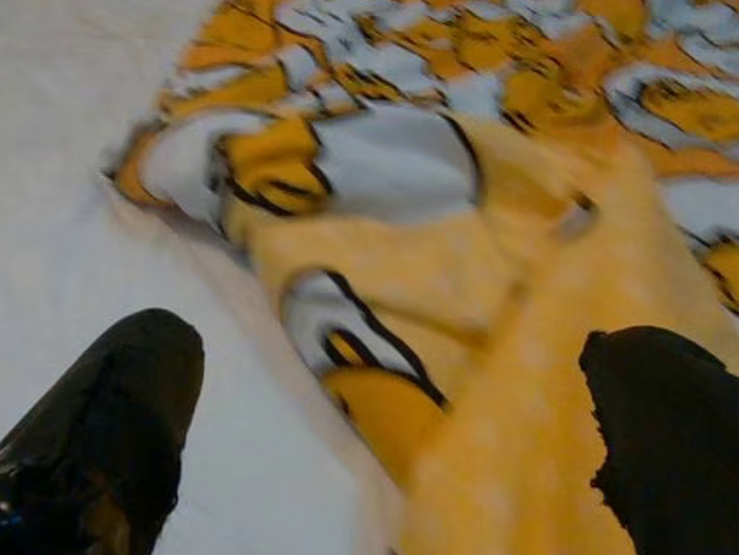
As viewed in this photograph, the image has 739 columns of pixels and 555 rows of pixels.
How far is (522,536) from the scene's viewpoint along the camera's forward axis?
0.205m

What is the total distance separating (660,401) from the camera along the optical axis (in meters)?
0.084

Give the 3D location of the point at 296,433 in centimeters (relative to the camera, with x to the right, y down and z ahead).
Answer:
(-3.5, 7.4, 27.4)

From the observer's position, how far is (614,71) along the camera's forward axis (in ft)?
2.011

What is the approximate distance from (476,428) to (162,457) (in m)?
0.177

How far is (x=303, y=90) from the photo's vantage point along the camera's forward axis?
49.5 cm

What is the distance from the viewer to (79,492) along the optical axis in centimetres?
5.9

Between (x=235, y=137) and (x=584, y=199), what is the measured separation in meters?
0.198

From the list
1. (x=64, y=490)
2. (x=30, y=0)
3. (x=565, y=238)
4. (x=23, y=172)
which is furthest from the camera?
(x=30, y=0)

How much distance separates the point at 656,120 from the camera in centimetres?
53.3

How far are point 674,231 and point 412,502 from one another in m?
0.184

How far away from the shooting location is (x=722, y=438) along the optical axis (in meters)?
0.071

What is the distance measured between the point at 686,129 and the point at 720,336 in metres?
0.335

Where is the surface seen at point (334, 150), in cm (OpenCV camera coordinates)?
(-2.0, -7.0, 32.4)

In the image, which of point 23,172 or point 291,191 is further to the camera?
point 23,172

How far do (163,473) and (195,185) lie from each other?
0.913 ft

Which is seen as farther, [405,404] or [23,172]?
[23,172]

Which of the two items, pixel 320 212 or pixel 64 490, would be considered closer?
pixel 64 490

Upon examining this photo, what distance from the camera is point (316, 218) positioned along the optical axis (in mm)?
312

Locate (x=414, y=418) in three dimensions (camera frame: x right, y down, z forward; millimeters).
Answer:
(19, 60, 249)

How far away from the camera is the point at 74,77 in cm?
54.7

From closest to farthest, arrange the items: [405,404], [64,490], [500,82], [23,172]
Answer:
[64,490] → [405,404] → [23,172] → [500,82]

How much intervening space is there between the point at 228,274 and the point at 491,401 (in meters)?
0.179
